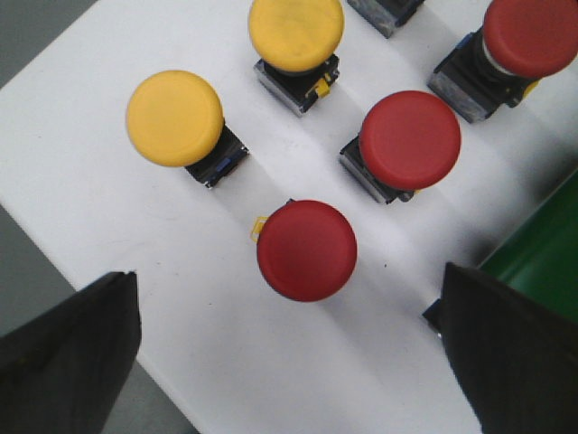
the red cap at x=410, y=137 left or right of hand: Right.
lateral correction for the yellow button at x=175, y=121: 42 mm left.
end effector to the red button at x=305, y=246 axial: 55 mm.
EE vertical move in image to aim at the yellow button at x=175, y=121: Up.
